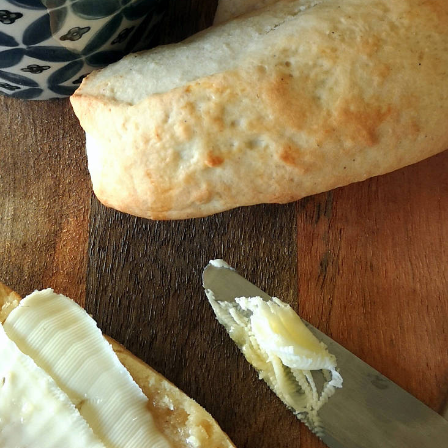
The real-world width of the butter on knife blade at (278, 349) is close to 0.7 inches.
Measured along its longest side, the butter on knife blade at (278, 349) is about 1.8 inches.
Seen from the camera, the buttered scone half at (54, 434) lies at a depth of 11.9 inches.
